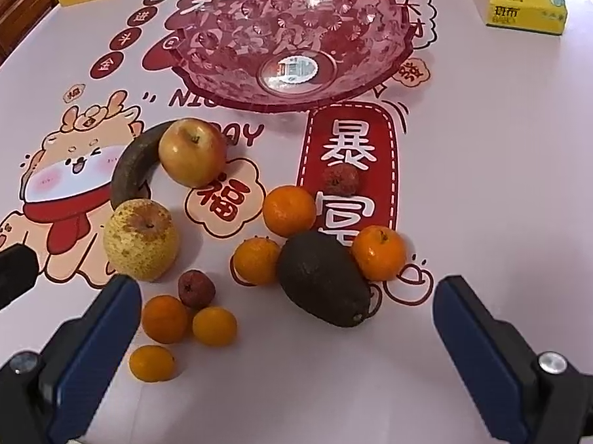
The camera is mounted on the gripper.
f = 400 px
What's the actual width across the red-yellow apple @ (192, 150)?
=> 6.4 cm
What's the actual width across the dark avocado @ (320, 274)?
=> 5.4 cm
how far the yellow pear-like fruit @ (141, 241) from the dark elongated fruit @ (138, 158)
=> 12.1 cm
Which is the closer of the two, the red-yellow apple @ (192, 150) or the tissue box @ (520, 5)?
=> The red-yellow apple
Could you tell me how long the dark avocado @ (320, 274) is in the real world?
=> 8.3 cm
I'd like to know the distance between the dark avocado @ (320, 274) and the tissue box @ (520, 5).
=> 47.2 cm
